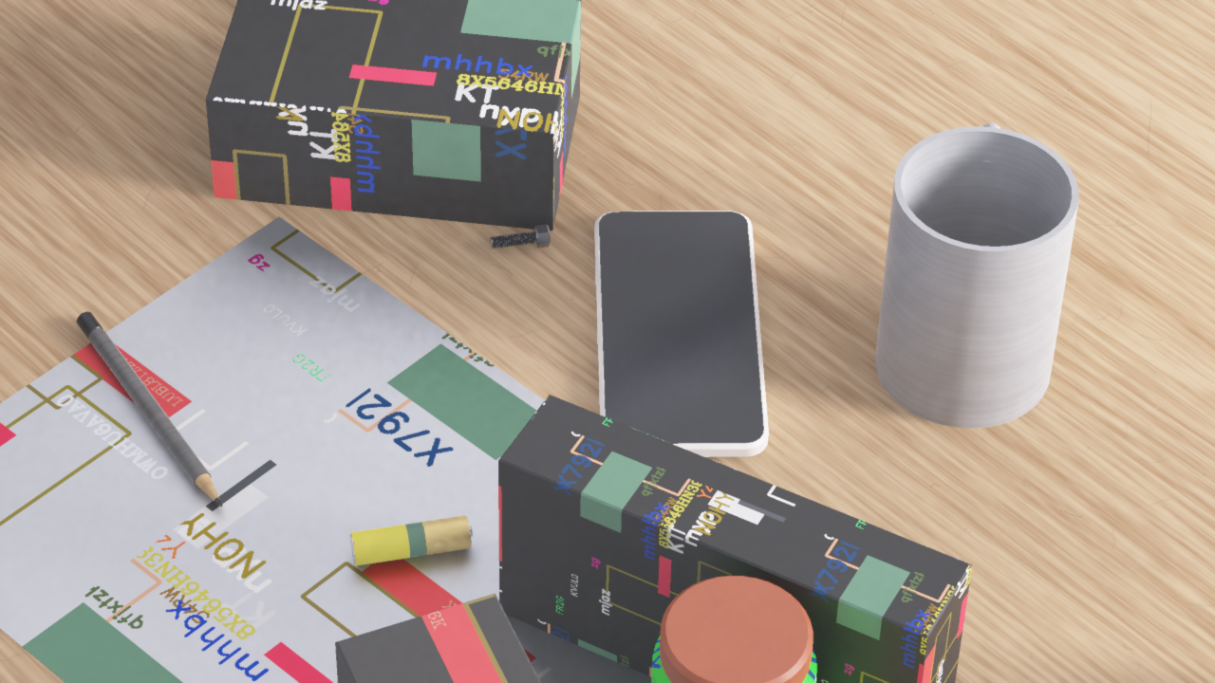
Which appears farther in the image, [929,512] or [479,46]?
[479,46]

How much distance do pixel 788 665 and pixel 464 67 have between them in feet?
1.33

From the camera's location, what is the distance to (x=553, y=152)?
4.963 feet

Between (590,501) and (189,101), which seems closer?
(590,501)

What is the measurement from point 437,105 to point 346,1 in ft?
0.28

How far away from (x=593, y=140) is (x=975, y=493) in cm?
28.1

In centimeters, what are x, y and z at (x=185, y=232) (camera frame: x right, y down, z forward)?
(-19.7, -5.1, 154.2)

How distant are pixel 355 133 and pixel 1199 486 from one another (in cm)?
41.3

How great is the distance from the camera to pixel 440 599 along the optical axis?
1387mm

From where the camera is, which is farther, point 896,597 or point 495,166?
point 495,166

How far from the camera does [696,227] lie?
1538mm

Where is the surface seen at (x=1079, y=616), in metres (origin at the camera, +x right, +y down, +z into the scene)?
(0.198, 0.115, 1.387)

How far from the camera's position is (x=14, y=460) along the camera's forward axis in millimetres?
1438

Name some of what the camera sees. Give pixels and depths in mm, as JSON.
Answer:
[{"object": "battery", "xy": [411, 540], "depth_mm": 1393}, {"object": "phone", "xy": [681, 329], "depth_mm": 1490}]

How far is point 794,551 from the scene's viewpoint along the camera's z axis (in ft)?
4.21

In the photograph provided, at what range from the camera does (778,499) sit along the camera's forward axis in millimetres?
1302

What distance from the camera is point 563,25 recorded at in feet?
5.10

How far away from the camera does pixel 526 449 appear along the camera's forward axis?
1319 mm
